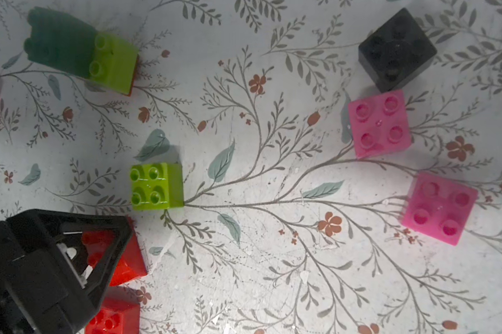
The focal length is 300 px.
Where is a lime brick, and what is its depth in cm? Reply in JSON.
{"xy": [156, 178], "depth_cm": 21.3}
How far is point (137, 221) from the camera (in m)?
0.24
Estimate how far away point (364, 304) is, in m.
0.20
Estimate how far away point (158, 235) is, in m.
0.24
